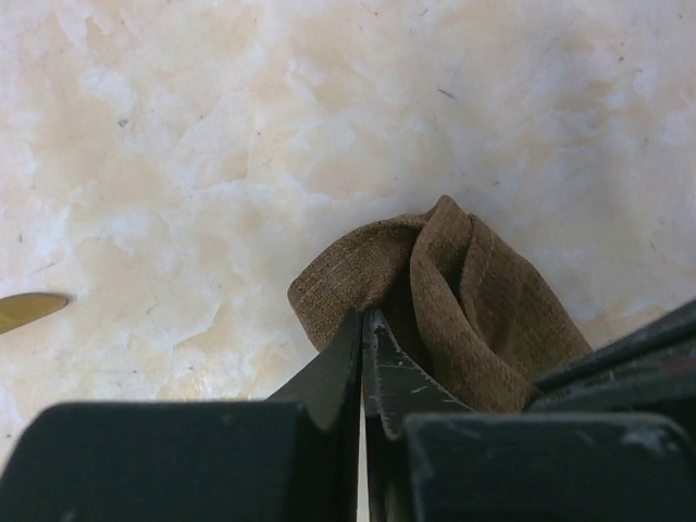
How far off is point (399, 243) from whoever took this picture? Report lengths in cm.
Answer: Approximately 15.3 centimetres
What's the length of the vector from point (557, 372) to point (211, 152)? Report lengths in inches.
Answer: Approximately 5.8 inches
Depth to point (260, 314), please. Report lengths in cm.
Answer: Approximately 18.4 centimetres
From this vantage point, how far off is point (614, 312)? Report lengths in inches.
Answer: Approximately 6.7 inches
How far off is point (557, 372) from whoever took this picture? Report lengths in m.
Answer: Approximately 0.105 metres
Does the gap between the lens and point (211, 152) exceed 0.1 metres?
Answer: Yep
